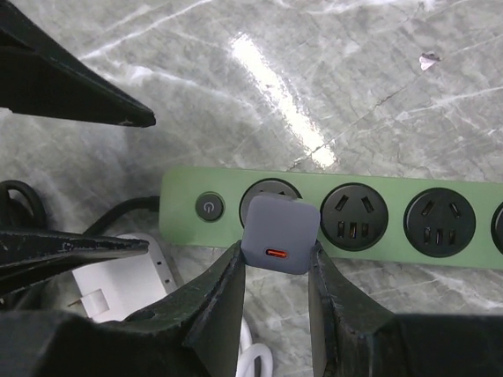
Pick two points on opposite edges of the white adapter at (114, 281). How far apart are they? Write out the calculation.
True size ≈ 5.9 cm
Opposite edges: (81, 299), (162, 255)
Size in pixels = √((162 − 81)² + (299 − 255)²) = 92 px
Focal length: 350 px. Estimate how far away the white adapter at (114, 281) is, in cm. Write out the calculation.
Depth = focal length × true size ÷ size in pixels = 350 × 5.9 ÷ 92 = 22.4 cm
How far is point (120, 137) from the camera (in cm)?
23.4
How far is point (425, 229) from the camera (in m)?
0.183
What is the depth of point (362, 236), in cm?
18.7
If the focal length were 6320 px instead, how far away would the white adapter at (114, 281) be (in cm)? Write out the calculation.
Depth = focal length × true size ÷ size in pixels = 6320 × 5.9 ÷ 92 = 405.3 cm
